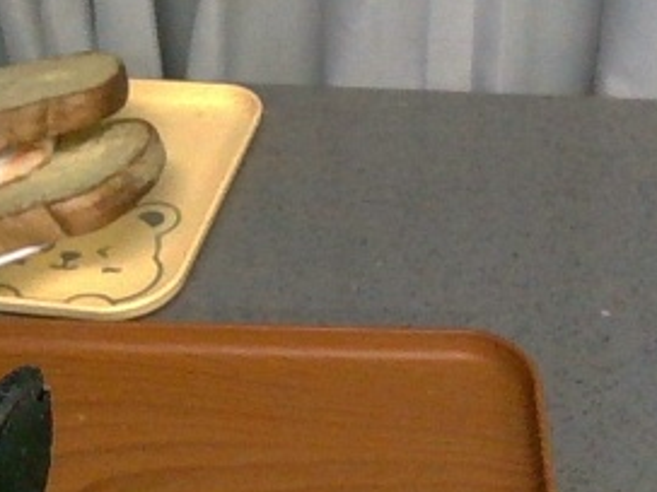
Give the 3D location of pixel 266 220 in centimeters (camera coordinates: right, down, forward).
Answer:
(-3.4, -1.5, 54.2)

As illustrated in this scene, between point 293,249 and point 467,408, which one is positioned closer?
point 467,408

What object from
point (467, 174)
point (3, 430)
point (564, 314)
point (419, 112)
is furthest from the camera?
point (419, 112)

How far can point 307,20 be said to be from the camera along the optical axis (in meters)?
0.656

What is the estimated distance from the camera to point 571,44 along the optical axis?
2.113ft

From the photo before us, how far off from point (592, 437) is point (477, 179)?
20.2 centimetres

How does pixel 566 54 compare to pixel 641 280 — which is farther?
pixel 566 54

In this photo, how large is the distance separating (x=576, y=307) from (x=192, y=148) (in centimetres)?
26.2

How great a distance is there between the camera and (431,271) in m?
0.501

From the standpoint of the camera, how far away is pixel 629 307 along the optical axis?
47.2 centimetres

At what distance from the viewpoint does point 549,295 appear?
481mm

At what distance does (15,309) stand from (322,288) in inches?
6.04

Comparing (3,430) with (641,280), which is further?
(641,280)

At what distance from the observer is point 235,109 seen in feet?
2.081

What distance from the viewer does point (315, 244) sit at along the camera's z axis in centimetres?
52.2

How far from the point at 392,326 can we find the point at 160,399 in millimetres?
114

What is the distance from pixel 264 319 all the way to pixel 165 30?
28.6cm

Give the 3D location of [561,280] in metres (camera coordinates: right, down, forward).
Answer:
(0.119, 0.018, 0.489)

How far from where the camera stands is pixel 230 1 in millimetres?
645

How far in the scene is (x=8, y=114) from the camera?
0.480 m

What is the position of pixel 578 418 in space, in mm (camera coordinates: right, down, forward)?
(108, 74, 417)

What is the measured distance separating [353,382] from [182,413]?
0.077m

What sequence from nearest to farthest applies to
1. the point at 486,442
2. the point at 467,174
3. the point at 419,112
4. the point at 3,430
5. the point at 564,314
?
the point at 3,430 → the point at 486,442 → the point at 564,314 → the point at 467,174 → the point at 419,112
